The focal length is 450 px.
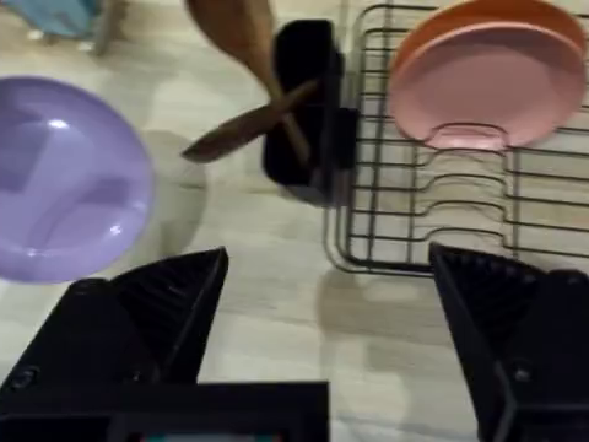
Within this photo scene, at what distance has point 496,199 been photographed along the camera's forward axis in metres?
0.477

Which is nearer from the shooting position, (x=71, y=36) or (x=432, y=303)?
(x=432, y=303)

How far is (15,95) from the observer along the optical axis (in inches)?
14.68

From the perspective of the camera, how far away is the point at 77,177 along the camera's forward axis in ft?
1.362

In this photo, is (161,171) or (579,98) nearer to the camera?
(579,98)

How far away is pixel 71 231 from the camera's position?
0.419 m

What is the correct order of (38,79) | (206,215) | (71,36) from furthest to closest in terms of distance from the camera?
(71,36), (206,215), (38,79)

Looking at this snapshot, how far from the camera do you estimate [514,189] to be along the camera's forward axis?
476 millimetres

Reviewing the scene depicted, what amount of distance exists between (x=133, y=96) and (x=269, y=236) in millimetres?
244

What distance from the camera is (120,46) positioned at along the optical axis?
0.571m

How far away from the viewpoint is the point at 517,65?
38.7cm

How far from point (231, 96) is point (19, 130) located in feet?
0.747

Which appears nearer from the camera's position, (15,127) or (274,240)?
(15,127)

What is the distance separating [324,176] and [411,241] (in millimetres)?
149

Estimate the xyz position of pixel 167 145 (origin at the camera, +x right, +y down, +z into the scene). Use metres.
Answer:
(-0.149, -0.089, 0.540)

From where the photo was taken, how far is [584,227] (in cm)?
45.9

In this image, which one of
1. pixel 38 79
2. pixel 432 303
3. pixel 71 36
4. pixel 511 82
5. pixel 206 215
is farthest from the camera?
pixel 71 36

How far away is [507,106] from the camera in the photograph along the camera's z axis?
0.431 m

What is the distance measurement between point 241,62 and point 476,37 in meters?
0.199

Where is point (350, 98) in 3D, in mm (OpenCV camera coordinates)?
(65, -142, 518)

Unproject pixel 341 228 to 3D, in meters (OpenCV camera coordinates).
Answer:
(0.053, 0.009, 0.495)

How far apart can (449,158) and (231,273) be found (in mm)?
275

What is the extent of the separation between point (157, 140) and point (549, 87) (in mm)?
424
